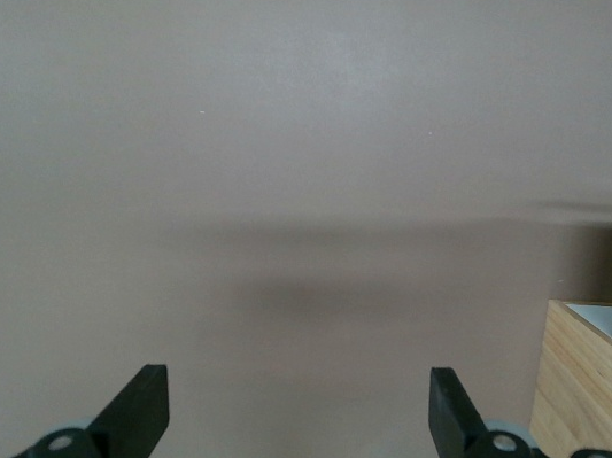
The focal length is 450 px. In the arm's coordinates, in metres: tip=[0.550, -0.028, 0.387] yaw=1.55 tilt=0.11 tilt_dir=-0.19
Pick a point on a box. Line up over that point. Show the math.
Box: pixel (595, 387)
Going straight down, the gripper lands at: (325, 197)
Offset right in the image ≈ 0.284 m
Offset up in the image ≈ -0.188 m
Image right, in the arm's axes = (cos(yaw), sin(yaw)) = (cos(1.55), sin(1.55)) = (0.021, 1.000)
Image up, in the arm's axes = (-sin(yaw), cos(yaw)) = (-1.000, 0.021)
Move = offset right × image right + offset up × image up = 0.284 × (0.021, 1.000) + (-0.188) × (-1.000, 0.021) = (0.194, 0.280) m
New position = tip + move = (0.550, -0.028) + (0.194, 0.280) = (0.744, 0.252) m
Distance to move = √(0.194² + 0.280²) = 0.341 m
Lined up before moving (within 0.02 m)? 0.341 ≥ 0.02, so no
